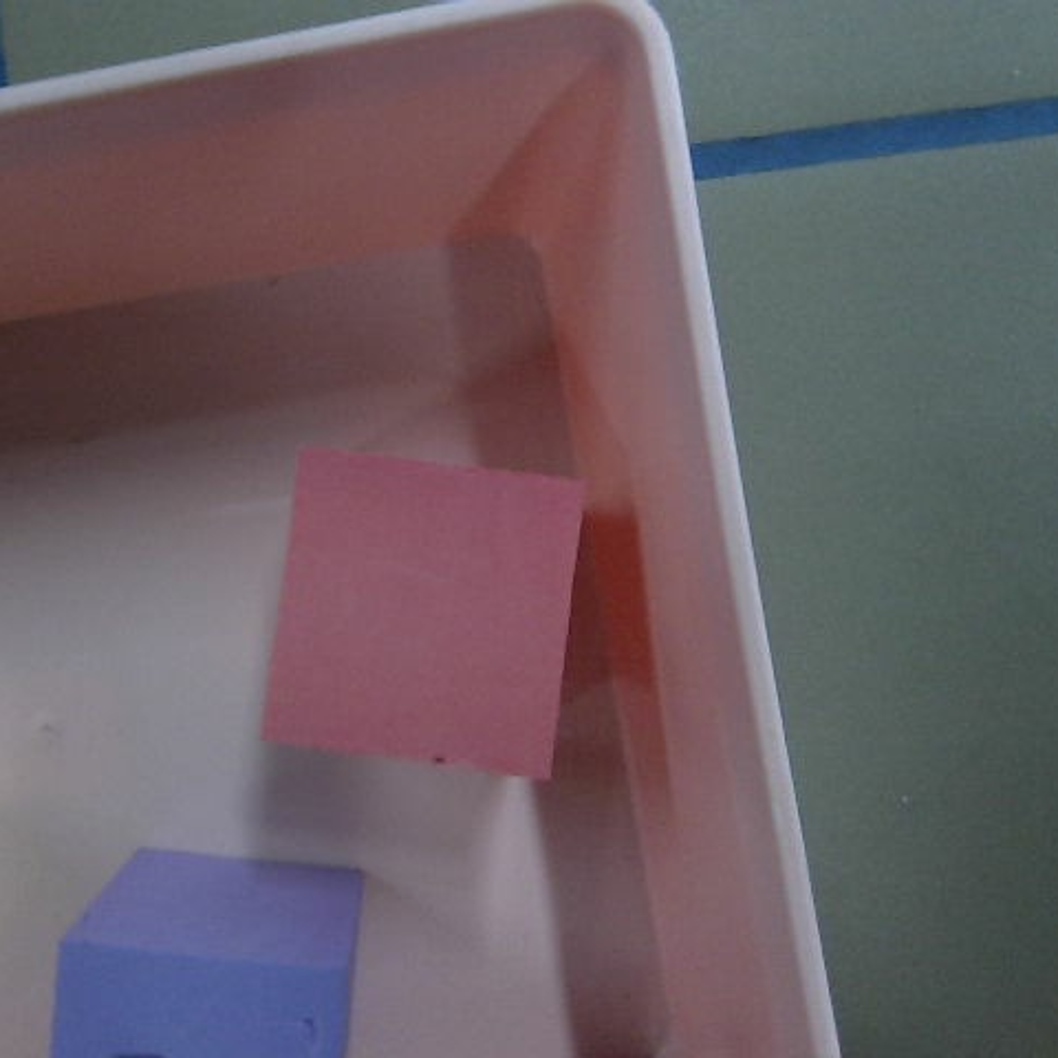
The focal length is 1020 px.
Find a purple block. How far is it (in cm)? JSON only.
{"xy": [203, 957], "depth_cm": 21.1}
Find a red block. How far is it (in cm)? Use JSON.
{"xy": [430, 574], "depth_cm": 21.3}
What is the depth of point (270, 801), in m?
0.27
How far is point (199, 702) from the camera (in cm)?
27.3
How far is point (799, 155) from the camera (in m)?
0.27
